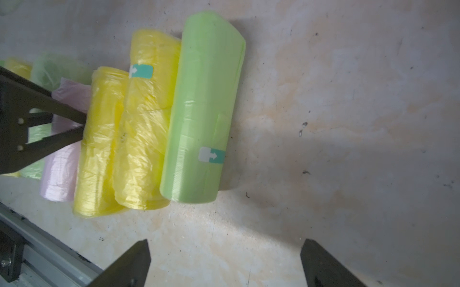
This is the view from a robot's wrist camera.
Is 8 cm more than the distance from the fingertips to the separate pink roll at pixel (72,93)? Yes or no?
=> no
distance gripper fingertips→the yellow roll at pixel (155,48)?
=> 14.0 cm.
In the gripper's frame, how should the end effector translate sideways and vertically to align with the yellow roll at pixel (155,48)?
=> To center the yellow roll at pixel (155,48) on the tool axis, the gripper moves 5.6 cm to the left and 9.9 cm up.
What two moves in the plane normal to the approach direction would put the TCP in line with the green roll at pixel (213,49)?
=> Needs 1.0 cm to the left and 9.7 cm up to point at the green roll at pixel (213,49).
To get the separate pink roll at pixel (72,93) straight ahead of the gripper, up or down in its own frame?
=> In the end effector's frame, the vertical direction toward the separate pink roll at pixel (72,93) is up.
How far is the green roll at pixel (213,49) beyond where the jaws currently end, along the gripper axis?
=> Still 6.4 cm.
